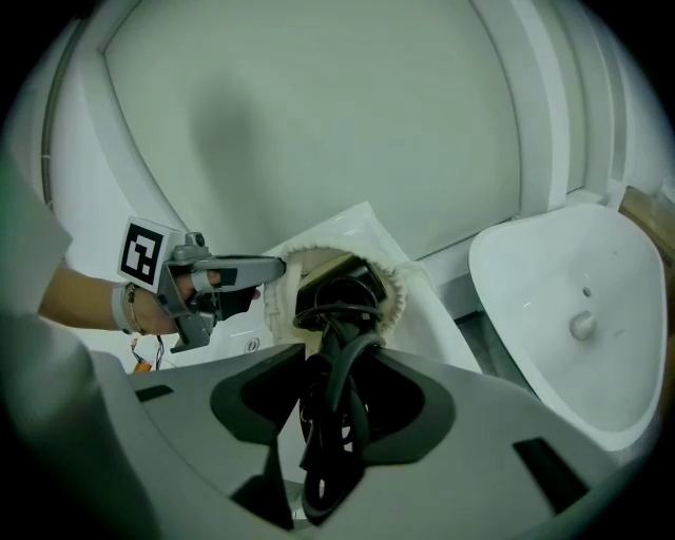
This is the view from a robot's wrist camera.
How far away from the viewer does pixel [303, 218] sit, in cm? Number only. 58.0
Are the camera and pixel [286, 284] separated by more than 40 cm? No.
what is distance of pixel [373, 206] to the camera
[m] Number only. 0.558
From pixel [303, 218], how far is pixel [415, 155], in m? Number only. 0.464
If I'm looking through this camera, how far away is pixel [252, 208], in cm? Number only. 54.5
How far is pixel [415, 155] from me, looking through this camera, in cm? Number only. 45.2
